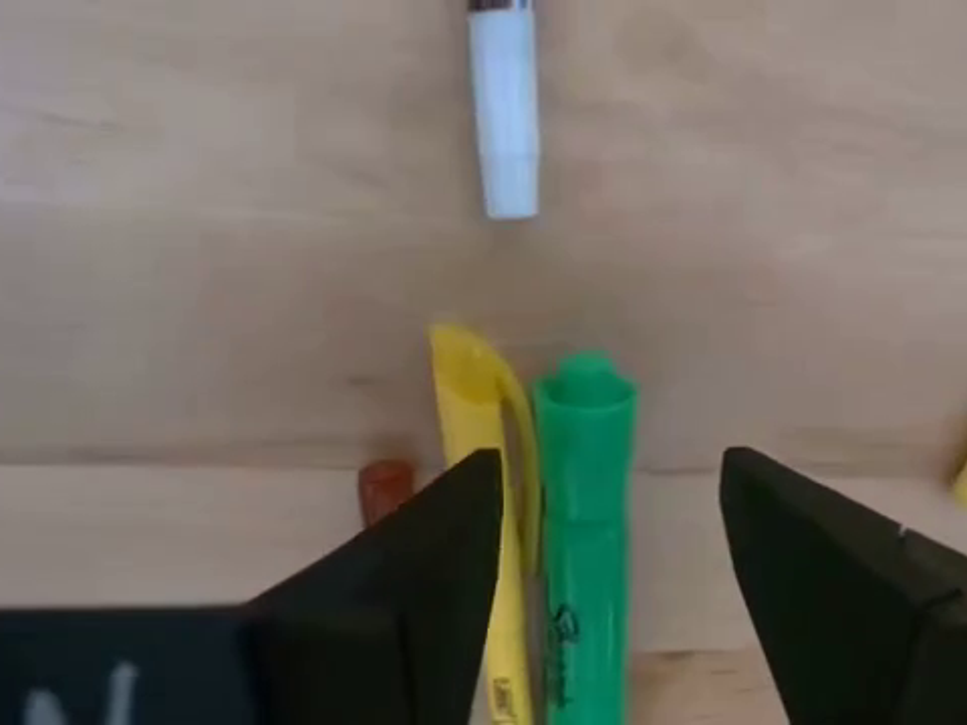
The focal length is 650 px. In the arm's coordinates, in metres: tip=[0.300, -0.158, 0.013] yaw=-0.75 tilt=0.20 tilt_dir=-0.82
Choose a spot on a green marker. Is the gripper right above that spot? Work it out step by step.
Green marker: at (583, 526)
Where the gripper would land: (605, 460)
Gap right in the image ≈ -0.004 m
Gap up in the image ≈ -0.013 m
Image right, in the arm's axes = (cos(yaw), sin(yaw)) = (cos(-0.75), sin(-0.75)) = (0.732, -0.682)
Image up, in the arm's axes = (-sin(yaw), cos(yaw)) = (0.682, 0.732)
Move = gap right × image right + gap up × image up = -0.004 × (0.732, -0.682) + (-0.013) × (0.682, 0.732) = (-0.012, -0.007) m
Goal = tip + move = (0.300, -0.158) + (-0.012, -0.007) = (0.288, -0.165) m
Distance to move = √((-0.012)² + (-0.007)²) = 0.014 m
Lined up (within 0.02 m)? 0.014 < 0.02, so yes
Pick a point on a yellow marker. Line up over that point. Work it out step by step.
Yellow marker: at (476, 431)
Where the gripper would land: (605, 460)
Gap right in the image ≈ -0.022 m
Gap up in the image ≈ 0.005 m
Image right, in the arm's axes = (cos(yaw), sin(yaw)) = (cos(-0.75), sin(-0.75)) = (0.732, -0.682)
Image up, in the arm's axes = (-sin(yaw), cos(yaw)) = (0.682, 0.732)
Move = gap right × image right + gap up × image up = -0.022 × (0.732, -0.682) + 0.005 × (0.682, 0.732) = (-0.013, 0.019) m
Goal = tip + move = (0.300, -0.158) + (-0.013, 0.019) = (0.287, -0.139) m
Distance to move = √((-0.013)² + 0.019²) = 0.023 m
Lined up to begin with (within 0.02 m)? 0.023 ≥ 0.02, so no
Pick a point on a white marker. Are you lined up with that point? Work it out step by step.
White marker: at (502, 109)
Where the gripper would land: (605, 460)
Gap right in the image ≈ -0.016 m
Gap up in the image ≈ 0.059 m
Image right, in the arm's axes = (cos(yaw), sin(yaw)) = (cos(-0.75), sin(-0.75)) = (0.732, -0.682)
Image up, in the arm's axes = (-sin(yaw), cos(yaw)) = (0.682, 0.732)
Move = gap right × image right + gap up × image up = -0.016 × (0.732, -0.682) + 0.059 × (0.682, 0.732) = (0.029, 0.054) m
Goal = tip + move = (0.300, -0.158) + (0.029, 0.054) = (0.329, -0.104) m
Distance to move = √(0.029² + 0.054²) = 0.061 m
Lined up (within 0.02 m)? 0.061 ≥ 0.02, so no
